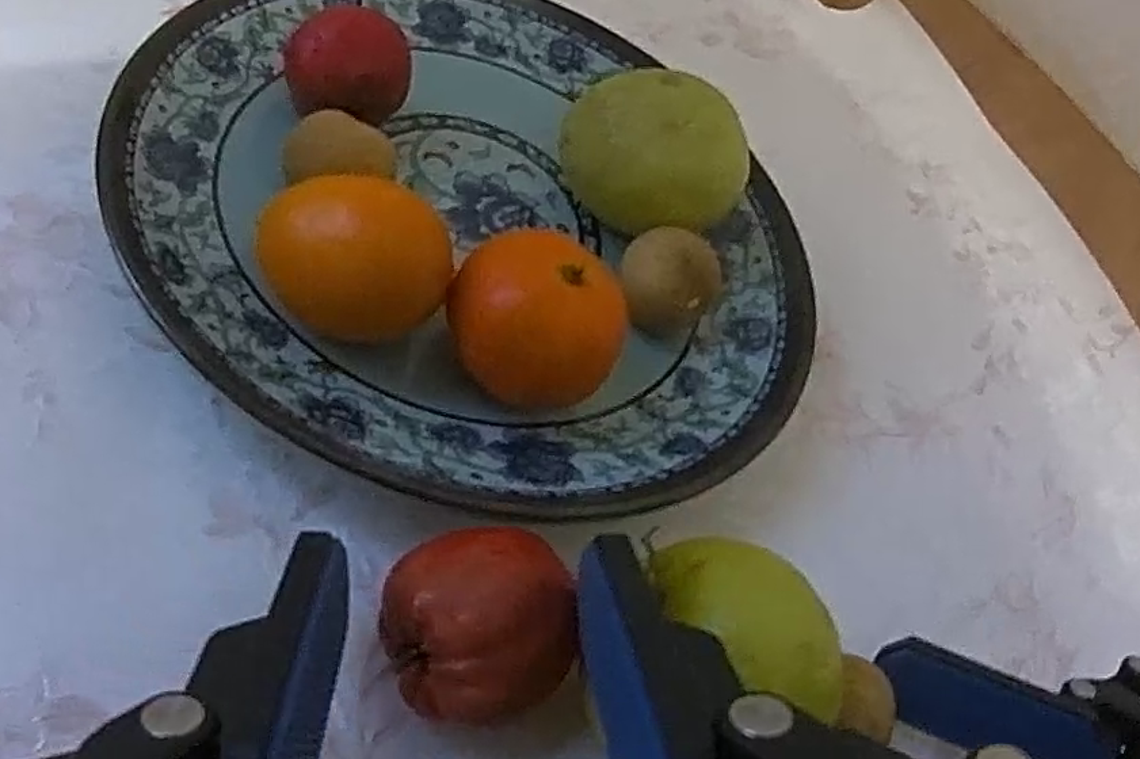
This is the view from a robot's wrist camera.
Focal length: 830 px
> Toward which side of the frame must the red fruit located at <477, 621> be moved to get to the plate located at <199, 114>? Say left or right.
left
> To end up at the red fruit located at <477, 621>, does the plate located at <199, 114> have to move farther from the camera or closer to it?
closer
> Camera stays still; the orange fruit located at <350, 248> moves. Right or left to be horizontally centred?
right
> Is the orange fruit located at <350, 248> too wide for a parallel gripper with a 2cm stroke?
yes
